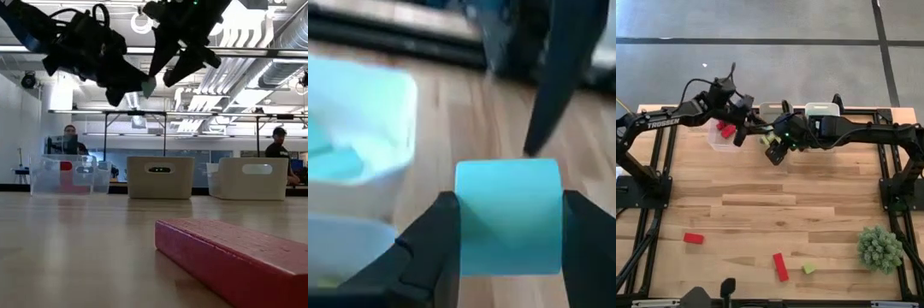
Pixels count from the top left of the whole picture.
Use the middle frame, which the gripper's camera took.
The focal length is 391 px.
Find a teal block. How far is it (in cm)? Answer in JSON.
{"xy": [507, 218], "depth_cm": 10.7}
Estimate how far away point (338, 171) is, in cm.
37.1
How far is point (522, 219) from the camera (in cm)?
10.7
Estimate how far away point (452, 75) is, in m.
0.59
